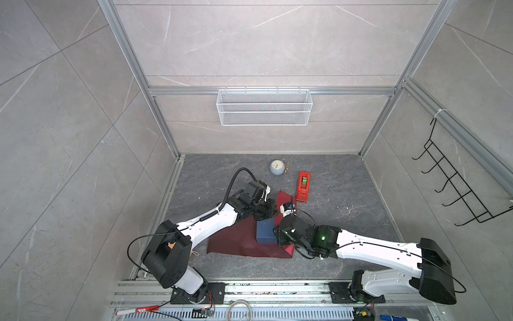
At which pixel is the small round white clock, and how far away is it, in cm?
(276, 168), 111.0 cm
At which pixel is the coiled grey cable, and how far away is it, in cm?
(228, 315), 70.8 cm
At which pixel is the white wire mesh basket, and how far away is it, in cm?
(231, 110), 95.2 cm
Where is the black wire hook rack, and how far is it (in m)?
(480, 214), 0.598 m
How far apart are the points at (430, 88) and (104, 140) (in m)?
1.262
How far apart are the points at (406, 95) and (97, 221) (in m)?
1.362
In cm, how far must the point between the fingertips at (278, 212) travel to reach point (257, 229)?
11.6
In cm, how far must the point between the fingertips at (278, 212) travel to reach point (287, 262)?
21.2
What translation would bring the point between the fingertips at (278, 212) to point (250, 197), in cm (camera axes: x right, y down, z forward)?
-11.0, -8.8, -17.0
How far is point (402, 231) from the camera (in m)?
0.945
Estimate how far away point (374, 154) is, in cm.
117.7
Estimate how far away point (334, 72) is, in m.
0.880
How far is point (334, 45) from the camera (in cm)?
79.7
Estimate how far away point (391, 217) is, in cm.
101.1
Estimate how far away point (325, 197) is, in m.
1.030
